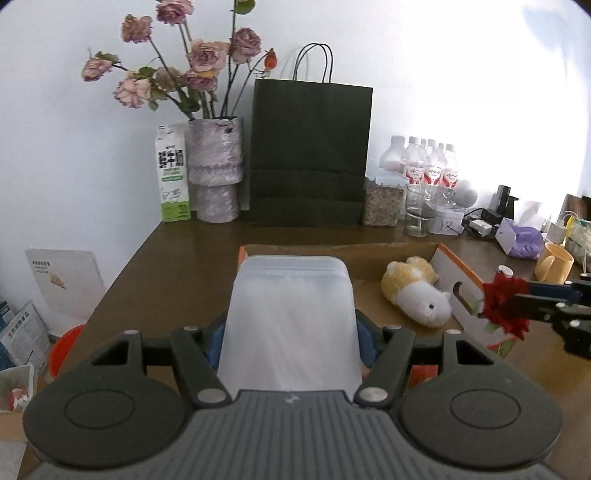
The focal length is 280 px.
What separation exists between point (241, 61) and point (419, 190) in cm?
52.0

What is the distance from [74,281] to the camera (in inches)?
31.70

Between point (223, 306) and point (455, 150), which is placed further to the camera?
point (455, 150)

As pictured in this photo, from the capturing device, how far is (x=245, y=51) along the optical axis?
400 mm

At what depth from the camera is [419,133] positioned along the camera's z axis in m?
0.647

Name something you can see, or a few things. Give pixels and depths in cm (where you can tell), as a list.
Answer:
- milk carton [171, 173]: 57.5 cm
- empty glass [416, 216]
- yellow mug [555, 262]
- black paper bag [309, 155]: 56.5 cm

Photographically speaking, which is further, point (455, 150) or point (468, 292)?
point (455, 150)

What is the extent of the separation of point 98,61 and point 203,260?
47.1cm

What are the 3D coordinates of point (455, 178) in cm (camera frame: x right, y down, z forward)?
(45.2, -19.0, 66.0)

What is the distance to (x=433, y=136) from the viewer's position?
0.649 meters

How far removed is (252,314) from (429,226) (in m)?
0.633

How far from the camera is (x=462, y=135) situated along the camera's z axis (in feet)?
2.118

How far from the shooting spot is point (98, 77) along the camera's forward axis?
0.379 m

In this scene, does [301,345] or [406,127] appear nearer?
[301,345]

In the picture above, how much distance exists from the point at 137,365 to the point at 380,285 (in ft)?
1.345

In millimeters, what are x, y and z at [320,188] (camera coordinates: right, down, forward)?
(59, -127, 596)

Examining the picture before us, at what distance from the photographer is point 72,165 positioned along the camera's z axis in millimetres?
623

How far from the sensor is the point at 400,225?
0.670m
